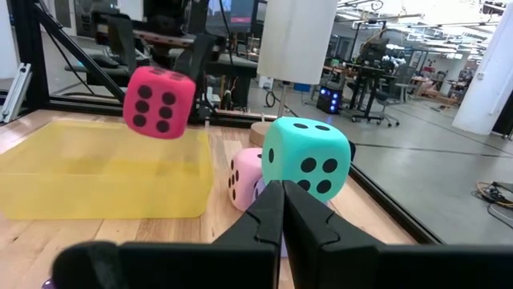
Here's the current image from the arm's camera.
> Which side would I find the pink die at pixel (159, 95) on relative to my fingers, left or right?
left
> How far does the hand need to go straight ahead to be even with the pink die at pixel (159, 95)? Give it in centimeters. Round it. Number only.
23
